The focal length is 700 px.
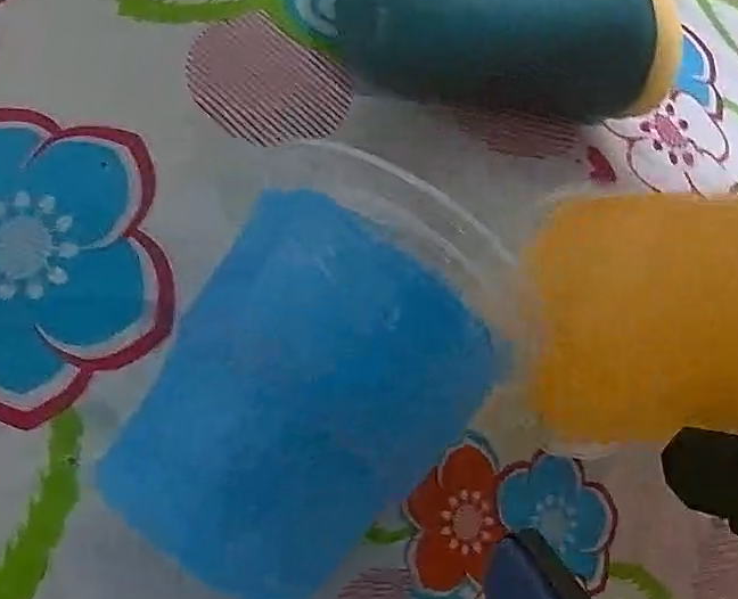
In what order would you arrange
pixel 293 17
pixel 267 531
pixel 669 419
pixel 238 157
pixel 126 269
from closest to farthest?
pixel 267 531
pixel 669 419
pixel 126 269
pixel 238 157
pixel 293 17

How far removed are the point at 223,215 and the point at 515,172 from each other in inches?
3.93

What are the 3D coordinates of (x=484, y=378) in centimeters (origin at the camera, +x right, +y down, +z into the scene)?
(2.4, 1.6, 13.9)

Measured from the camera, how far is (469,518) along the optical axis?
0.184 m

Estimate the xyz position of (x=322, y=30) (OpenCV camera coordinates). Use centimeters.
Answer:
(-1.3, -9.4, 23.3)

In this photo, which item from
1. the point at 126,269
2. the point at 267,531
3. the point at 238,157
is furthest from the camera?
the point at 238,157

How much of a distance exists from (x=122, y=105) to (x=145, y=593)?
0.143 metres

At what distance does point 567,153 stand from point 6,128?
189 millimetres

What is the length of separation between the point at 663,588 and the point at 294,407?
14.8 cm

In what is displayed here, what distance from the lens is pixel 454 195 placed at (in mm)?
221

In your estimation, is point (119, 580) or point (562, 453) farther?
point (562, 453)

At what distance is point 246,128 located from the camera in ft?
0.684

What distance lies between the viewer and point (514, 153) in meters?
0.235

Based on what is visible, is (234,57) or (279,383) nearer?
(279,383)

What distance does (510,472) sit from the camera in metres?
0.192

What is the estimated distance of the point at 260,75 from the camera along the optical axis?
0.218 metres

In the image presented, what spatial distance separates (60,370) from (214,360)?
0.065m

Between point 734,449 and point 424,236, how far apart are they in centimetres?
7.7

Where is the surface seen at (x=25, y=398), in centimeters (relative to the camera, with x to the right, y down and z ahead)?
(-8.7, 2.5, 16.1)

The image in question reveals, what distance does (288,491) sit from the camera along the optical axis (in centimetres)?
12.1

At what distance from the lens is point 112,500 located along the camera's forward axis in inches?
4.74

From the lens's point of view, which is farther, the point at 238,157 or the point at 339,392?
the point at 238,157

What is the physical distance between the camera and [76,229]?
0.596 feet
